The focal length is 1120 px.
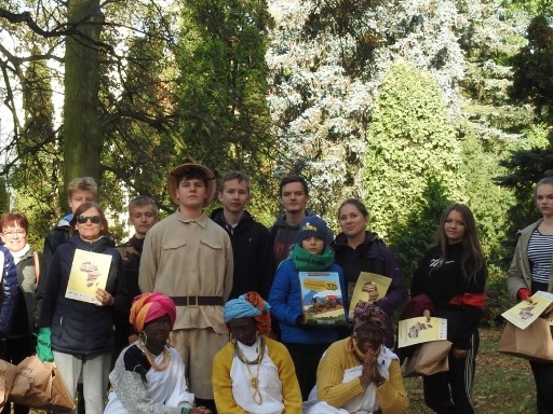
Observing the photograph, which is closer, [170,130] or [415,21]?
[170,130]

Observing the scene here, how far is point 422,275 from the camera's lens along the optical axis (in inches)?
351

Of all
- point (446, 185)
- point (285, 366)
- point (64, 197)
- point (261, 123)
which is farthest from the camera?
point (446, 185)

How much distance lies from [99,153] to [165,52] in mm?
3556

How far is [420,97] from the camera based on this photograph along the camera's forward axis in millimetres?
35919

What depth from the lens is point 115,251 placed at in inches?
334

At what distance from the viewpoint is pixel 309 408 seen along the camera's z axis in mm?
8332

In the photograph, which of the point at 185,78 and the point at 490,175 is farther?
the point at 490,175

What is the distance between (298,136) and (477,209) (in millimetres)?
12222

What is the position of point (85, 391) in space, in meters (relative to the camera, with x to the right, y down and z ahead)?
(-1.46, 1.42, 8.51)

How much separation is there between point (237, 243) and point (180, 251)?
0.74 metres

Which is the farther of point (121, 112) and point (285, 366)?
point (121, 112)

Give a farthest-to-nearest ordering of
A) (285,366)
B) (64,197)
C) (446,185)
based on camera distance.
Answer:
(446,185) > (64,197) > (285,366)

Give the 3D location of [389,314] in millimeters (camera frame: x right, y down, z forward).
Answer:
(863, 823, 8595)

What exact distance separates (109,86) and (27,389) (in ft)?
32.2

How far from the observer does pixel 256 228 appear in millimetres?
9000

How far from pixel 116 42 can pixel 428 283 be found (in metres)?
9.36

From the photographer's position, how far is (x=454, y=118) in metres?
42.1

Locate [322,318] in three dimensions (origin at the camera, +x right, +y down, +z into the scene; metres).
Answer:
(0.35, 0.84, 8.44)

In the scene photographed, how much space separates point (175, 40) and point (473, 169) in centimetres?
2053

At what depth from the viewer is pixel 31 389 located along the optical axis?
8.05 metres

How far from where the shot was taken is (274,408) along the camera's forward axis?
8.06 metres

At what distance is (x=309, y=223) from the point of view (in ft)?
27.9
